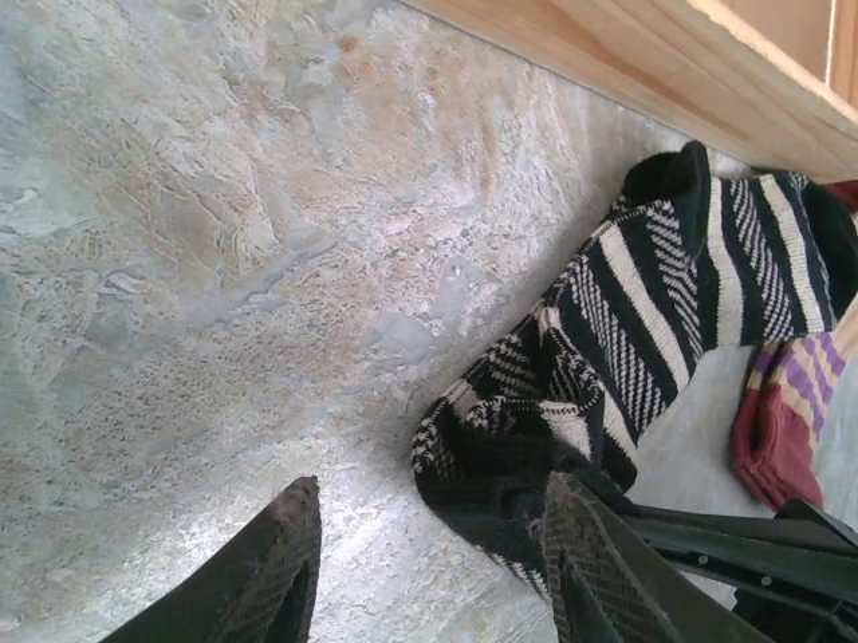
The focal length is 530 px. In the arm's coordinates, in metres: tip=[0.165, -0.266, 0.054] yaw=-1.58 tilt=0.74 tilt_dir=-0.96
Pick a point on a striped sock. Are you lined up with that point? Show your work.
Striped sock: pixel (644, 336)
Going straight down, the gripper lands at: (320, 440)
Offset right in the picture ~ 0.121 m
Offset up in the picture ~ 0.020 m
Picture right, in the arm's axes = (cos(yaw), sin(yaw)) = (cos(-1.58), sin(-1.58)) = (-0.009, -1.000)
Picture up, in the arm's axes = (-sin(yaw), cos(yaw)) = (1.000, -0.009)
Move = offset right * picture right + offset up * picture up = 0.121 * (-0.009, -1.000) + 0.020 * (1.000, -0.009) = (0.019, -0.121) m
Goal = tip + move = (0.165, -0.266) + (0.019, -0.121) = (0.184, -0.387) m
Length of the move = sqrt(0.019**2 + (-0.121)**2) = 0.122 m
Lined up (within 0.02 m)? 0.122 >= 0.02, so no
